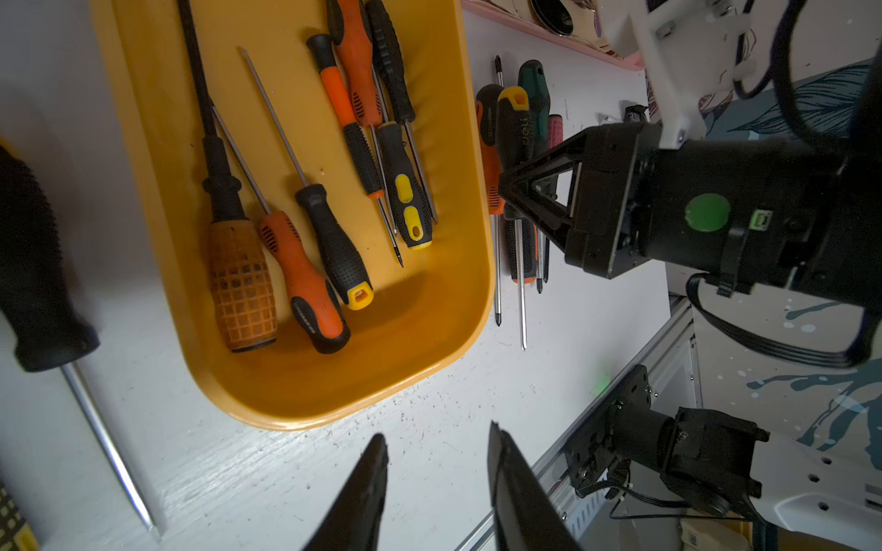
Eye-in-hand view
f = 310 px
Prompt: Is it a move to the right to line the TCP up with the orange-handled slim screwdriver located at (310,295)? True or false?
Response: False

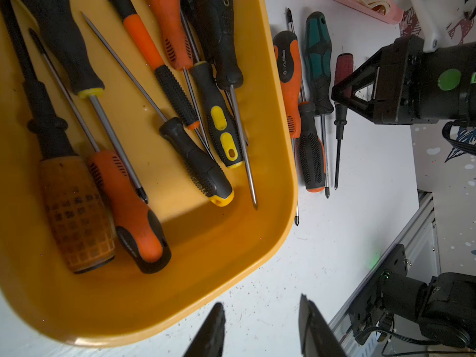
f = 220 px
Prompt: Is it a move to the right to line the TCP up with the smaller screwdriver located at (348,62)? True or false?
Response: True

